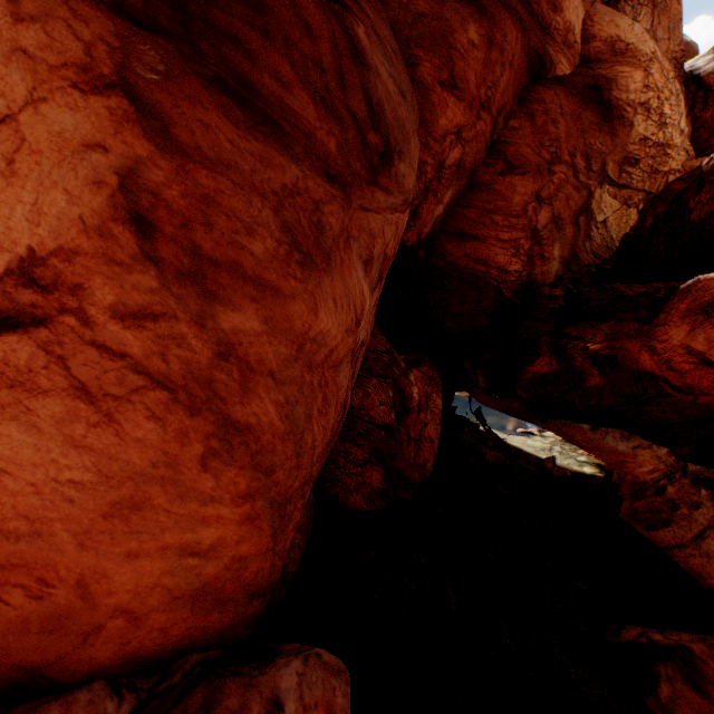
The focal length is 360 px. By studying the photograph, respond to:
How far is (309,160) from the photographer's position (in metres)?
8.42

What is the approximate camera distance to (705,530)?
1347cm

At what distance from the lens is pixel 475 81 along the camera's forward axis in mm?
14180

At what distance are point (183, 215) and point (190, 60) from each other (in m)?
3.43

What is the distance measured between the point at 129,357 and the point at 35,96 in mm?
4437

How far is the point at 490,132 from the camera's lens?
614 inches

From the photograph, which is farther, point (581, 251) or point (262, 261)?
point (581, 251)

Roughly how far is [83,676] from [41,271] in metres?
6.80

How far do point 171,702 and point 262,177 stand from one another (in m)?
9.83

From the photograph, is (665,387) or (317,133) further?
(665,387)

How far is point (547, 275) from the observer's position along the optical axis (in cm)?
1717

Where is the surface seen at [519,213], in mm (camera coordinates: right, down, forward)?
(7303, -6450, 16062)

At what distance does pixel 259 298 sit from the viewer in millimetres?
7059

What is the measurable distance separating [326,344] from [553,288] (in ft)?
42.8

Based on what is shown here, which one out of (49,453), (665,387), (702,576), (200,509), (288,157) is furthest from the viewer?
(702,576)

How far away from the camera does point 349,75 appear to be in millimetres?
8961

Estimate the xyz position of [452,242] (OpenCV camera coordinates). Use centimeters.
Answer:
(465, -558, 1741)

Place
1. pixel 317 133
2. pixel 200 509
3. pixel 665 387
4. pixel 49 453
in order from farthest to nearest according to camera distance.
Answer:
pixel 665 387 → pixel 317 133 → pixel 200 509 → pixel 49 453

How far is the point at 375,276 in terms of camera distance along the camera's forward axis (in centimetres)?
1100

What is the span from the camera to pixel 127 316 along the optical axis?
6.01 metres

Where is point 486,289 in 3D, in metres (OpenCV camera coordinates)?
(6.21, -3.22, 17.05)

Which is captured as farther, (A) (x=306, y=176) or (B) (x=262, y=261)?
(A) (x=306, y=176)

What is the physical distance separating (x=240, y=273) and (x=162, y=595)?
19.9 feet
